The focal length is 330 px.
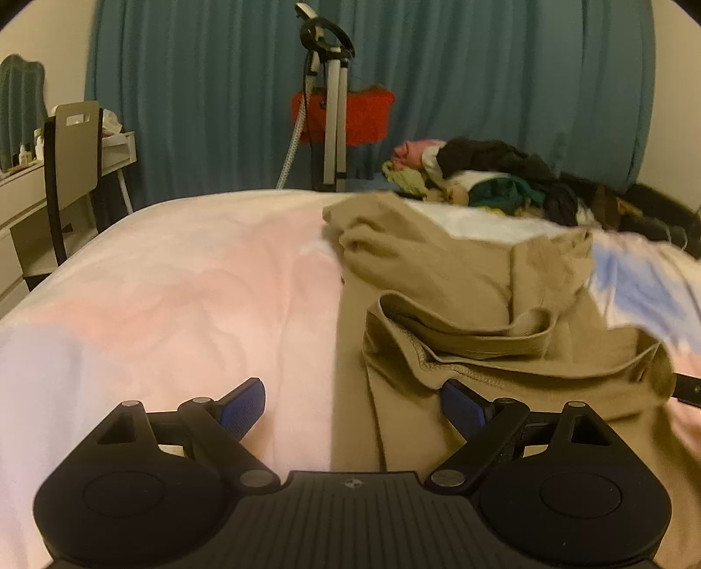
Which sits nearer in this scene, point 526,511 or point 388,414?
point 526,511

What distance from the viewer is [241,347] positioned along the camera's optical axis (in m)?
0.208

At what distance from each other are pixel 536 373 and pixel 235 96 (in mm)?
1542

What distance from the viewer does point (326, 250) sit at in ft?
1.038

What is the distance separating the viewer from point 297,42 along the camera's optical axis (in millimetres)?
1046

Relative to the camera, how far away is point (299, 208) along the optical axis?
1.269 ft

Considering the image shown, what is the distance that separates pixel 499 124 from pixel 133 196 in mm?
1860

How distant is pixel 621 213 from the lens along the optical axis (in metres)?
0.885

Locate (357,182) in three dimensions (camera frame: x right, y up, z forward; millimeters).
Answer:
(21, 482, 1205)

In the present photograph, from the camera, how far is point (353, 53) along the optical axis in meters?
0.895

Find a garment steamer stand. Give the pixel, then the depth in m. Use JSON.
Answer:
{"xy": [331, 109], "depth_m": 0.801}

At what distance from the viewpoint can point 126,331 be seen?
0.674 ft

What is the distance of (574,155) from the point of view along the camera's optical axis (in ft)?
4.057

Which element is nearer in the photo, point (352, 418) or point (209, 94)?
point (352, 418)

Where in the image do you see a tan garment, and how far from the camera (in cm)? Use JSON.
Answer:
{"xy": [460, 280], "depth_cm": 22.0}

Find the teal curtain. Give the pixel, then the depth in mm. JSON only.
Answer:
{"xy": [197, 88], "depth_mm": 1133}

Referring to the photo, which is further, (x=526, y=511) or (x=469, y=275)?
(x=469, y=275)

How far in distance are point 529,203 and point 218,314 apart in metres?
1.120

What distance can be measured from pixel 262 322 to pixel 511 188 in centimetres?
102.0

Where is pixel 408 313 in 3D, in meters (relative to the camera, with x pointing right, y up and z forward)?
(0.032, -0.004, 0.183)
